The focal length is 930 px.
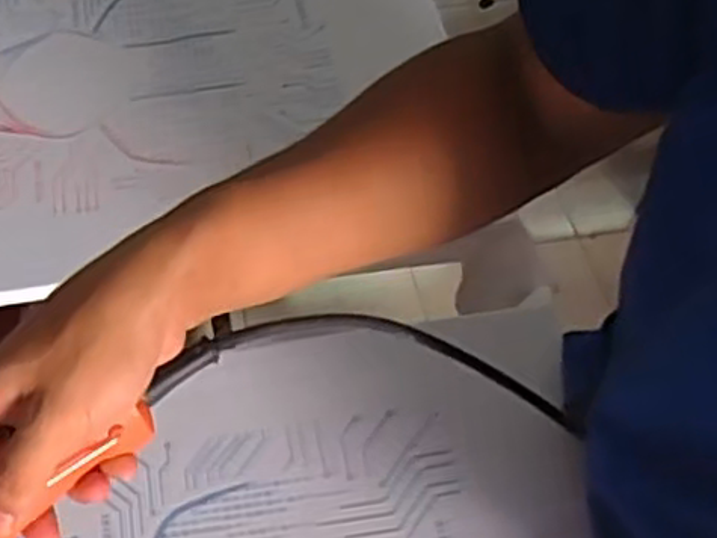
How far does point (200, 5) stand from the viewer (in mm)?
828

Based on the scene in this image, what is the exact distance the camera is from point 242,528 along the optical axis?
58.9 centimetres

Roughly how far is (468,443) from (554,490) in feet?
0.185

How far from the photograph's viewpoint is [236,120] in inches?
30.50

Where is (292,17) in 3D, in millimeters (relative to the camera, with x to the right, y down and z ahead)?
(-61, -231, 842)

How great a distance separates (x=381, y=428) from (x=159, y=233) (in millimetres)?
290

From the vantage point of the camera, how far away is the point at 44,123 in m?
0.739

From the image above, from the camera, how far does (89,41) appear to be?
2.615ft

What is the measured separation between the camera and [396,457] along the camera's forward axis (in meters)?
0.624

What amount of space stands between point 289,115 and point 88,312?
45.4 centimetres

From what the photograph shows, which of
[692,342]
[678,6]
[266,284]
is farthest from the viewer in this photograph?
[266,284]

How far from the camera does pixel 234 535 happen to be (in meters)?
0.586

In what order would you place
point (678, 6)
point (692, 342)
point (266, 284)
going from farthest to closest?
1. point (266, 284)
2. point (692, 342)
3. point (678, 6)

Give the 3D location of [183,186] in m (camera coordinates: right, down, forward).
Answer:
(-0.140, -0.065, 0.731)

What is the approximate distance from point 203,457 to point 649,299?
12.47 inches

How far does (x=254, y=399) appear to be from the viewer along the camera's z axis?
2.061 feet

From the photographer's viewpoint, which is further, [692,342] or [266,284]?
[266,284]

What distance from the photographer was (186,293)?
387 millimetres

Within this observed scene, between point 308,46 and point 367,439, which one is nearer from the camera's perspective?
point 367,439

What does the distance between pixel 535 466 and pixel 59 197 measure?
0.391 metres

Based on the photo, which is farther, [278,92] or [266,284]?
[278,92]

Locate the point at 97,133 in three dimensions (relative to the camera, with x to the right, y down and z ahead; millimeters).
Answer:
(-215, -111, 740)

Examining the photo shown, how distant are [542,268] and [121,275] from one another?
0.496 metres
